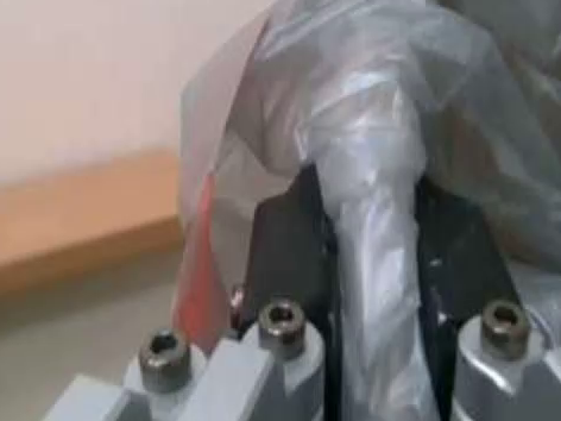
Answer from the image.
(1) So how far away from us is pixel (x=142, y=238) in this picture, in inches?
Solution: 11.9 in
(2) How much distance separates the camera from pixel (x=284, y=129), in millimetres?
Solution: 150 mm
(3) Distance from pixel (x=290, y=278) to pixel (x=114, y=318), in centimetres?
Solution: 23.3 cm
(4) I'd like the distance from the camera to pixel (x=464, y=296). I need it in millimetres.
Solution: 102 mm
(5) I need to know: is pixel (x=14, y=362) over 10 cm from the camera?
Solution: Yes
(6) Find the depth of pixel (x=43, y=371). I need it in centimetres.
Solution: 31.2 cm
